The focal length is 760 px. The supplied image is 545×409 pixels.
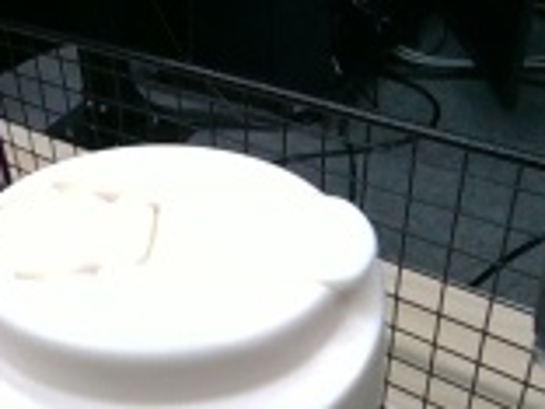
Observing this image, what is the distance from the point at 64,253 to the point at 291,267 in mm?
40

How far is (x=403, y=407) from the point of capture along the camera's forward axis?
0.343 meters

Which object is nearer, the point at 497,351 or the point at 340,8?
the point at 497,351

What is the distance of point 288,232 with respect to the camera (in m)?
0.144

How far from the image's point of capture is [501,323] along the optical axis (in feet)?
1.250

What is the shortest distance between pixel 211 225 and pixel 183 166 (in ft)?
0.071

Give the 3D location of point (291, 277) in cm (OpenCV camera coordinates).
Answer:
(0.2, 1.2, 13.4)

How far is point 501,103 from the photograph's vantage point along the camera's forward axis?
166.0 centimetres

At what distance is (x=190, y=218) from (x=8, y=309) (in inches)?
1.52

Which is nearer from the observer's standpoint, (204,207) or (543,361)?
(204,207)

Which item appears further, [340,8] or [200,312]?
[340,8]

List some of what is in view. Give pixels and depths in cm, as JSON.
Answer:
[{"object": "lid", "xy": [169, 288], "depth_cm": 13.0}]

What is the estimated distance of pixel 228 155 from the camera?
6.43 inches

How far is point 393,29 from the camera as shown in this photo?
193.8 centimetres

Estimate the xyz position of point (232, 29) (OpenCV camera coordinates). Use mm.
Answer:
(-91, -391, 1697)

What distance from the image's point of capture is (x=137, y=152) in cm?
16.5

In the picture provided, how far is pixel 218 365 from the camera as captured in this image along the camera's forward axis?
121mm

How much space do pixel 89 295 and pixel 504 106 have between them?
1.618 metres
